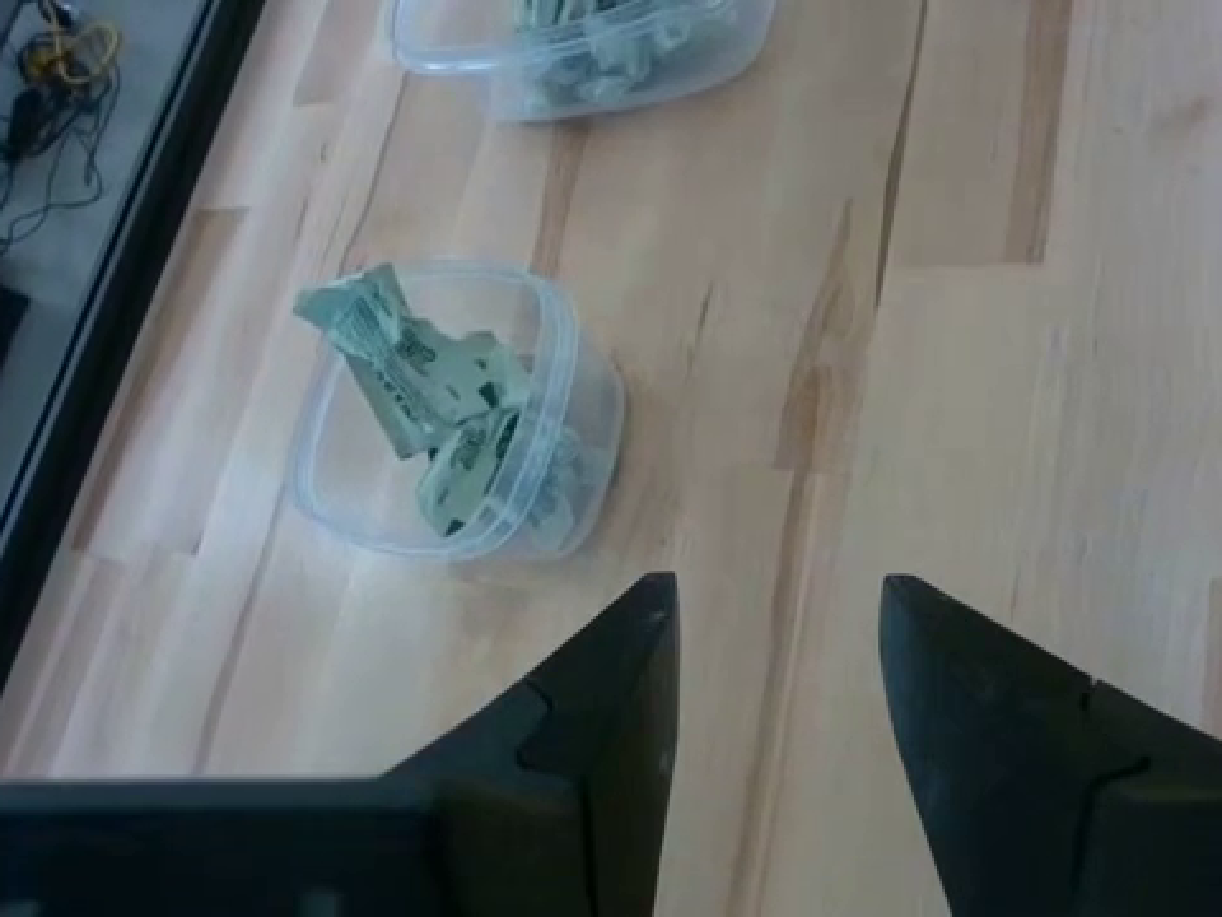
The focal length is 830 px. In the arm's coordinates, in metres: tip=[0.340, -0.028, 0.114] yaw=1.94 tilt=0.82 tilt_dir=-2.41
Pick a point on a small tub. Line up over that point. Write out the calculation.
Small tub: at (645, 52)
Where the gripper would land: (906, 704)
Gap right in the picture ~ -0.066 m
Gap up in the picture ~ 0.221 m
Picture right, in the arm's axes = (cos(yaw), sin(yaw)) = (cos(1.94), sin(1.94)) = (-0.361, 0.933)
Picture up, in the arm's axes = (-sin(yaw), cos(yaw)) = (-0.933, -0.361)
Move = gap right * picture right + gap up * picture up = -0.066 * (-0.361, 0.933) + 0.221 * (-0.933, -0.361) = (-0.182, -0.141) m
New position = tip + move = (0.340, -0.028) + (-0.182, -0.141) = (0.158, -0.169) m
Length of the move = sqrt((-0.182)**2 + (-0.141)**2) = 0.230 m
Lined up already (within 0.02 m)? 0.230 >= 0.02, so no
